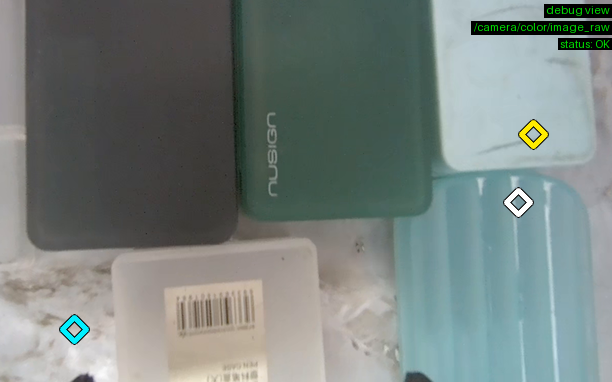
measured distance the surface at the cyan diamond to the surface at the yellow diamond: 18.8cm
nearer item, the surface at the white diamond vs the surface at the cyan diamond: the surface at the cyan diamond
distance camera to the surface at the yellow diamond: 14.6cm
